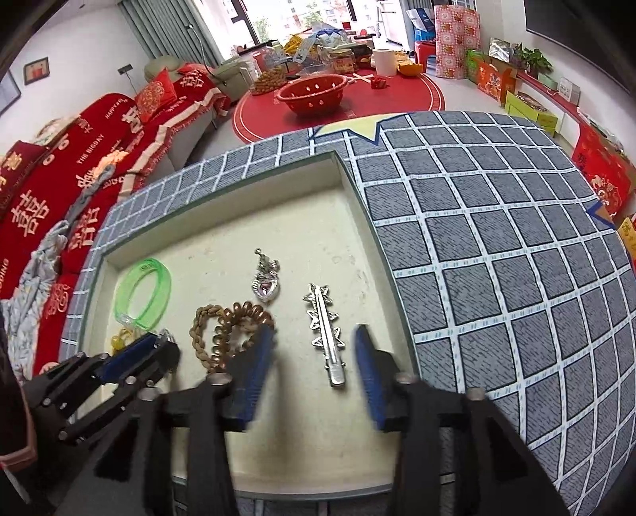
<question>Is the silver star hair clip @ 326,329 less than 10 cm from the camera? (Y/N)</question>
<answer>N.</answer>
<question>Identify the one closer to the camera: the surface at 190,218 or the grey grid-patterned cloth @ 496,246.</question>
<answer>The grey grid-patterned cloth @ 496,246.</answer>
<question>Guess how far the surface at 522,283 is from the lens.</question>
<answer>11.7 cm.</answer>
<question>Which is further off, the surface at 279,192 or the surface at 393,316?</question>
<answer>The surface at 279,192.</answer>
